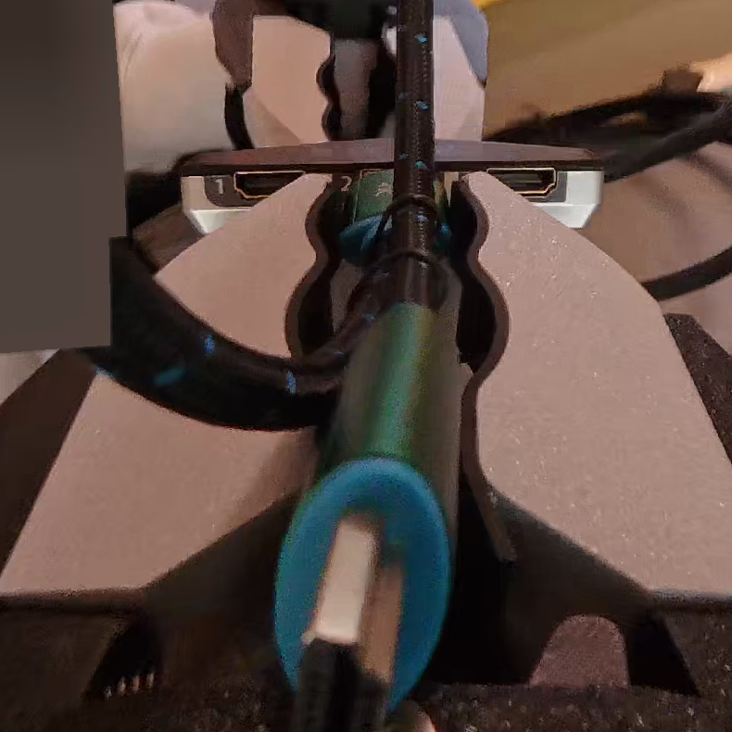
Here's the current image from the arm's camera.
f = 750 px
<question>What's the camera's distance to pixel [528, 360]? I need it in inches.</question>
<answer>3.5 inches from the camera.</answer>
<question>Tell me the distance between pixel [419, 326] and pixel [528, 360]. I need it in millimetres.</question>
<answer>About 14 millimetres apart.</answer>
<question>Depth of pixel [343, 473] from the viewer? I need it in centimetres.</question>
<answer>About 6.3 centimetres.</answer>
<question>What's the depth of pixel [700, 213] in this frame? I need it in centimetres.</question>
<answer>It's roughly 27.4 centimetres from the lens.</answer>
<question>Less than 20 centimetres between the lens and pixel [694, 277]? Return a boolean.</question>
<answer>false</answer>
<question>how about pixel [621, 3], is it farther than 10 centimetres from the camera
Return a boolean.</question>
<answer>true</answer>
